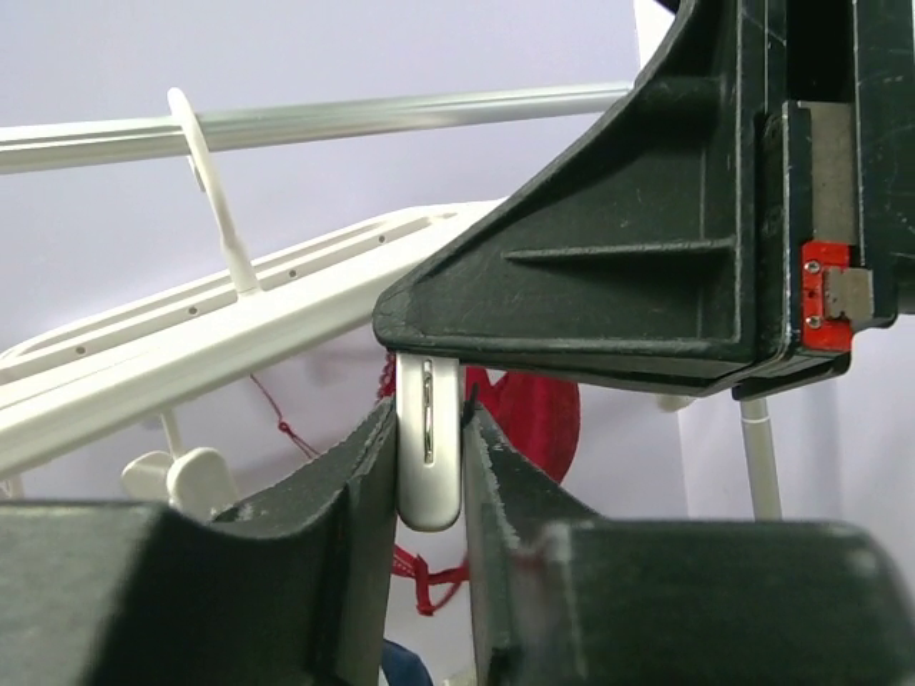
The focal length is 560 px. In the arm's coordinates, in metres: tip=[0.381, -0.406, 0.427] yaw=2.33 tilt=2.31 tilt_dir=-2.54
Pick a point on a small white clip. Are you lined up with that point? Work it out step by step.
Small white clip: at (431, 382)
Spot straight below the gripper: (433, 413)
Offset right in the image ~ 0.002 m
Offset up in the image ~ -0.013 m (measured parallel to the ground, though from here the point appears above the landing spot)
Image right, in the arm's axes = (cos(yaw), sin(yaw)) = (cos(2.33), sin(2.33)) = (-0.688, 0.725)
Image up, in the arm's axes = (-sin(yaw), cos(yaw)) = (-0.725, -0.688)
Move = offset right * image right + offset up * image up = 0.002 * (-0.688, 0.725) + (-0.013) * (-0.725, -0.688) = (0.008, 0.010) m
New position = tip + move = (0.381, -0.406) + (0.008, 0.010) = (0.389, -0.396) m
Distance to move = sqrt(0.008**2 + 0.010**2) = 0.013 m
Lined up (within 0.02 m)? 0.013 < 0.02, so yes
